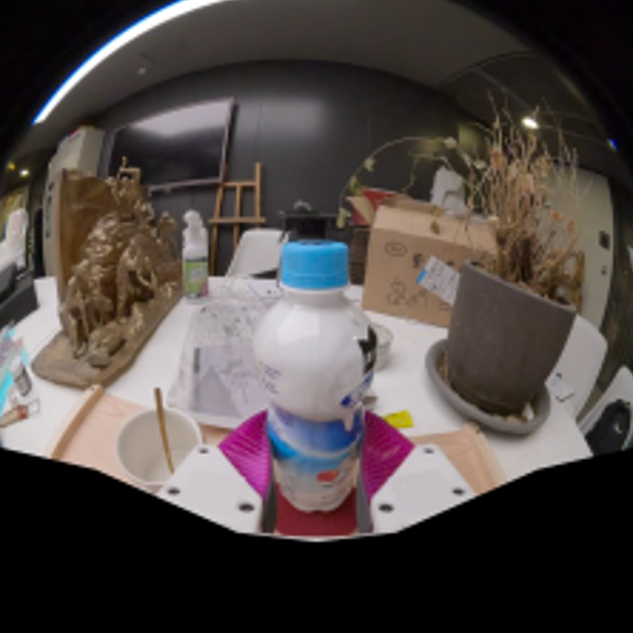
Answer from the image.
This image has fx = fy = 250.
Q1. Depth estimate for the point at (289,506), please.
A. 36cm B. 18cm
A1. B

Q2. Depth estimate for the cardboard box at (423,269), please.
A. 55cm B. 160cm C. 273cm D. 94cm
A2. A

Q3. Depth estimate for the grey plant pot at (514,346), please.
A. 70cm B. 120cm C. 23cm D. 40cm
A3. C

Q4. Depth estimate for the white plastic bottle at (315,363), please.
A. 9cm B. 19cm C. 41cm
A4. A

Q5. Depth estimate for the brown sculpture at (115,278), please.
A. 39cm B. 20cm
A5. A

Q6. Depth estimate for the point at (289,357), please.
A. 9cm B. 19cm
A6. A

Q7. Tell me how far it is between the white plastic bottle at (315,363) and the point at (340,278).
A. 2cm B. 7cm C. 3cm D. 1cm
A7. C

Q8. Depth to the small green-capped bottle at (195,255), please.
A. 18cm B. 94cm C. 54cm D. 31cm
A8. C

